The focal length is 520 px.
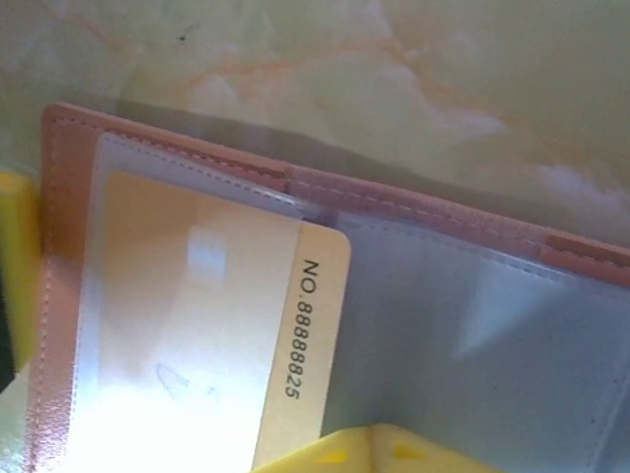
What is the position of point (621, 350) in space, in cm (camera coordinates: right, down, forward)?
(5.0, 1.9, 8.1)

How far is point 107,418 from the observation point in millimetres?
125

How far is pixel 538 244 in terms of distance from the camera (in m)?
0.083

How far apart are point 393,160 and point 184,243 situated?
0.148ft

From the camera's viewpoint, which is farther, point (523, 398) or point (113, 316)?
point (113, 316)

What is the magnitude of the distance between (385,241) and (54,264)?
0.249ft

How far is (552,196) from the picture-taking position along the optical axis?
0.269 feet

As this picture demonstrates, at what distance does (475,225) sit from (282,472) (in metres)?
0.049

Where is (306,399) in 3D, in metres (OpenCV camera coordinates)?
(-0.002, 0.032, 0.103)

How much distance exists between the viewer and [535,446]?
8.9 centimetres

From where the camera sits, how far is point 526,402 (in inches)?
3.46

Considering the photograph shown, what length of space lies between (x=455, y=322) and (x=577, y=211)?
2.8cm

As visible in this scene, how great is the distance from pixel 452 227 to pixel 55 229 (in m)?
0.086

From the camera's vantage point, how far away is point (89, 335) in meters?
0.121

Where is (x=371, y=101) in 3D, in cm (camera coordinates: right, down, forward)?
(1.0, -2.3, 9.0)

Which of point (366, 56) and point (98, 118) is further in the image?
point (98, 118)

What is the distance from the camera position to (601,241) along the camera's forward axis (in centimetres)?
8.0

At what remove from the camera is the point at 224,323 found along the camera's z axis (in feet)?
0.350

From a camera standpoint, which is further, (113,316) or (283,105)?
(113,316)

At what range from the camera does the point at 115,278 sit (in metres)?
0.115

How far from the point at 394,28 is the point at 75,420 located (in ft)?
0.374
